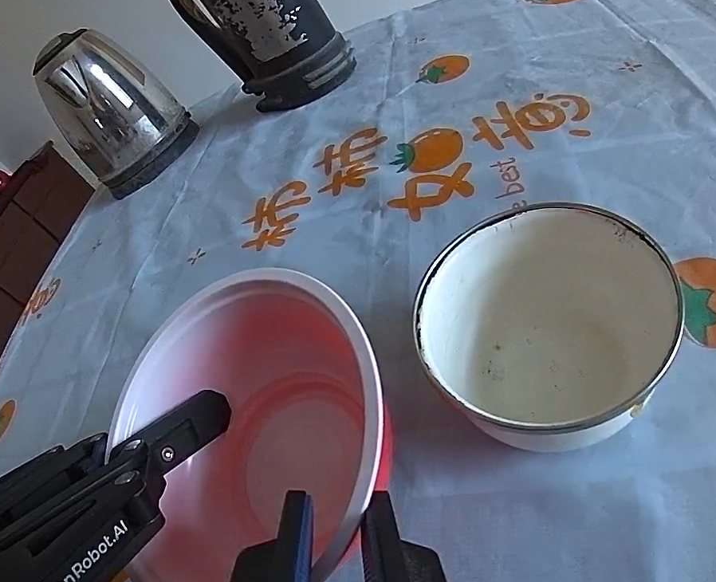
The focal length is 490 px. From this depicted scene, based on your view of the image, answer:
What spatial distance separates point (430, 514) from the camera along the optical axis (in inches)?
7.34

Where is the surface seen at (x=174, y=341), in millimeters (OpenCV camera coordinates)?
(-70, 18, 178)

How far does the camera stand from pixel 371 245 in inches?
12.34

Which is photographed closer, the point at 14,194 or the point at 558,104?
the point at 558,104

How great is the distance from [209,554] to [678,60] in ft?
1.565

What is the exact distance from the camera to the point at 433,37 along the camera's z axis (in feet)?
1.700

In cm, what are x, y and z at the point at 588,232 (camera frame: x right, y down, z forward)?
(9.9, -2.8, 19.4)

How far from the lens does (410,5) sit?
5.079ft

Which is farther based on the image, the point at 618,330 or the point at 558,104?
the point at 558,104

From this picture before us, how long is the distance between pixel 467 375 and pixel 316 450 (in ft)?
0.255

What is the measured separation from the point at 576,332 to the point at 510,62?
12.16 inches

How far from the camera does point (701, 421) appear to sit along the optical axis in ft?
0.524

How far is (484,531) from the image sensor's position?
17.2 centimetres

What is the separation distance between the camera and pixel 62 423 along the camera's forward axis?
0.352 m

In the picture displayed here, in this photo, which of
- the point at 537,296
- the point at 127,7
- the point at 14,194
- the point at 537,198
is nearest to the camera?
the point at 537,296

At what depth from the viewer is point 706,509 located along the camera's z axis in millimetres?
137

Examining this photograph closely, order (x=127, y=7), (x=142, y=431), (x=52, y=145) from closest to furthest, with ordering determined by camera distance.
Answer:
(x=142, y=431) → (x=127, y=7) → (x=52, y=145)

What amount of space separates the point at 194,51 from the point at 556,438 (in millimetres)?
2072

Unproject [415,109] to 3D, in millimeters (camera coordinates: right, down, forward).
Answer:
(51, -161, 410)

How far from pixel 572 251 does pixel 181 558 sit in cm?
20.2

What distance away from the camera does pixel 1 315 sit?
1.761 m

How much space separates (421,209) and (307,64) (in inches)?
11.20

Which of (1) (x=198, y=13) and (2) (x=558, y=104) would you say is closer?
(2) (x=558, y=104)
